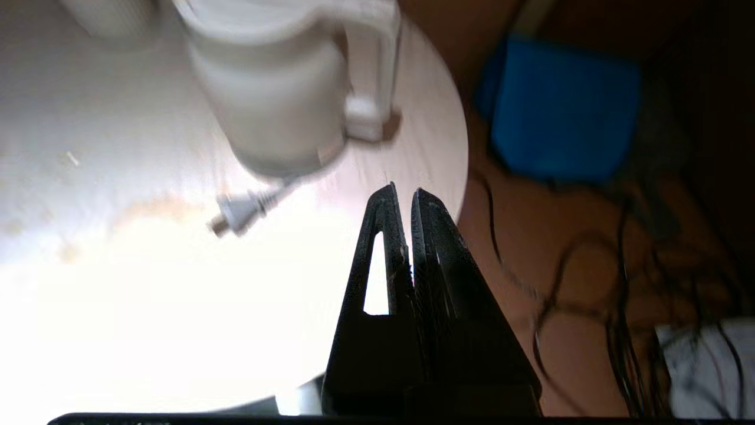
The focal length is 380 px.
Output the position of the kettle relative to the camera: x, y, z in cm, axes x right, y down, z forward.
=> [-8.1, -11.2, 27.6]
